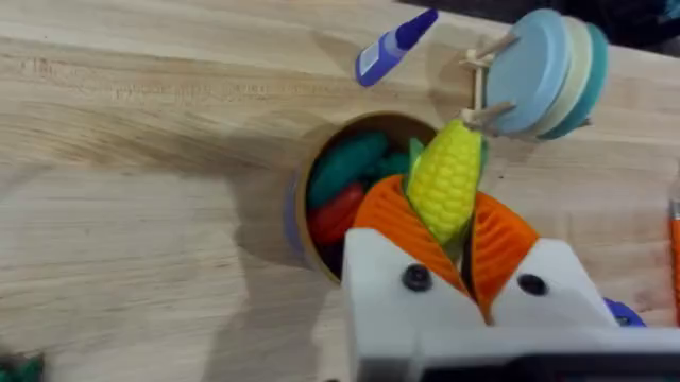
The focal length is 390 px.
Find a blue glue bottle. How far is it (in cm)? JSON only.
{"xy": [395, 45], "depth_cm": 34.6}
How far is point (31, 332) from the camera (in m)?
0.276
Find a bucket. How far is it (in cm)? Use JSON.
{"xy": [301, 225], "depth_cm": 26.1}
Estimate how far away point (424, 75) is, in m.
0.442
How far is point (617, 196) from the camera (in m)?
0.534
